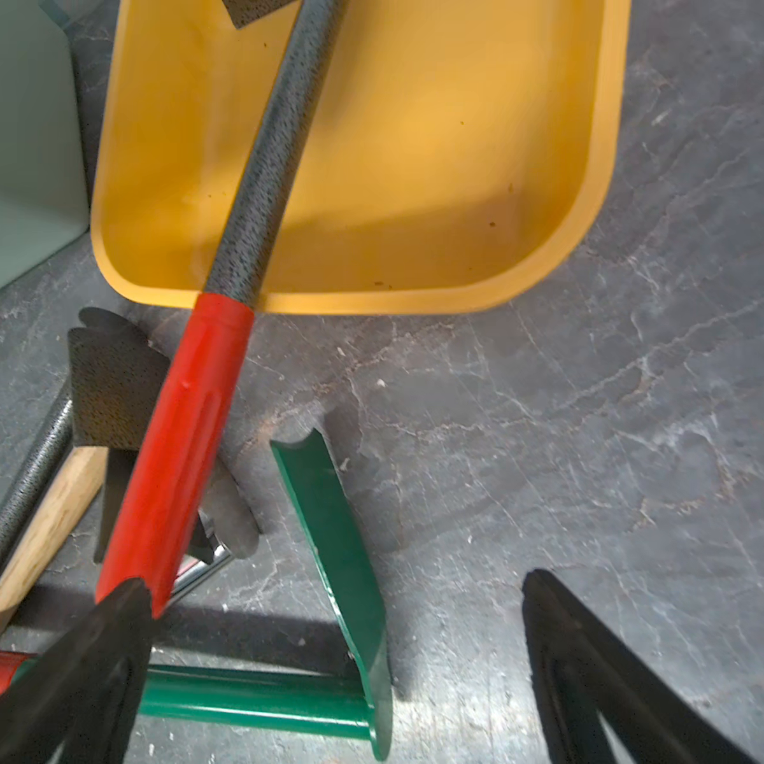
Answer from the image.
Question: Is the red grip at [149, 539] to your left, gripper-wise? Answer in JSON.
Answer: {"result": true}

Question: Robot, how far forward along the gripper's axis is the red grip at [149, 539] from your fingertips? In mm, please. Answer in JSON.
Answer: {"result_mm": 46}

